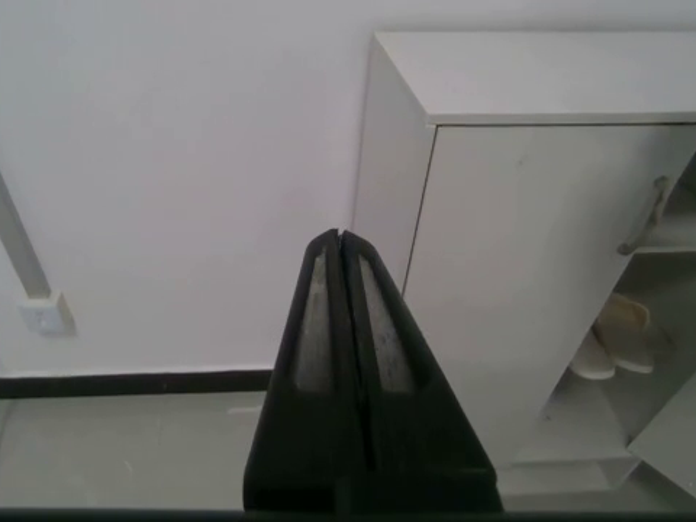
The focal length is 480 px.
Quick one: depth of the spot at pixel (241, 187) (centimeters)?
68.8 cm.
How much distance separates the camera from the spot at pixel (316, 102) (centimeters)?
62.7 cm.
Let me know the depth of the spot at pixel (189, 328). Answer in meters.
0.853 m.
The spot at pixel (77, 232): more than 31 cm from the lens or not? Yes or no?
Yes.
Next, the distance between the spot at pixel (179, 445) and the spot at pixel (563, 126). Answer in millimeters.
832 mm.
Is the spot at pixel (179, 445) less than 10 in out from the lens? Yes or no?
No.
